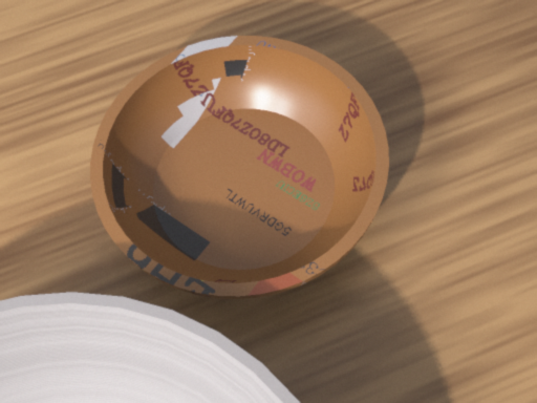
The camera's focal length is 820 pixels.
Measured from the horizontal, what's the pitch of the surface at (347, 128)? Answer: approx. 55°
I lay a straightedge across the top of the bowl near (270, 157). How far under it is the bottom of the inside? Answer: approx. 1.9 cm
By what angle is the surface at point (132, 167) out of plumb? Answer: approx. 40°
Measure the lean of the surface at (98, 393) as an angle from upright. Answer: approx. 47°
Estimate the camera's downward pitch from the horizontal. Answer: approx. 63°
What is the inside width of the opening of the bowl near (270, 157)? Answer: approx. 8.3 cm
